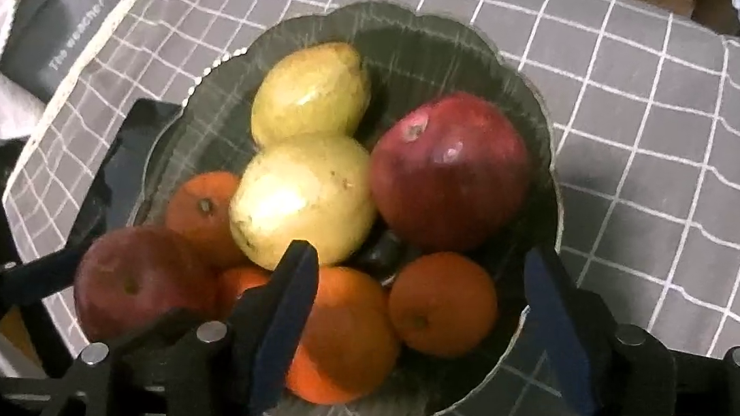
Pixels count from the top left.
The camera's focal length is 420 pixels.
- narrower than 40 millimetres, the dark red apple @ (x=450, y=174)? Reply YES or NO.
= NO
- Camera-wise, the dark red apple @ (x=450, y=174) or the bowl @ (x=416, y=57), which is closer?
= dark red apple
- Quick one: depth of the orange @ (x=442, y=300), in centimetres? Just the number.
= 15.2
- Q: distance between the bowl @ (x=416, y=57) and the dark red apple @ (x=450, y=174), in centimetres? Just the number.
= 10.6
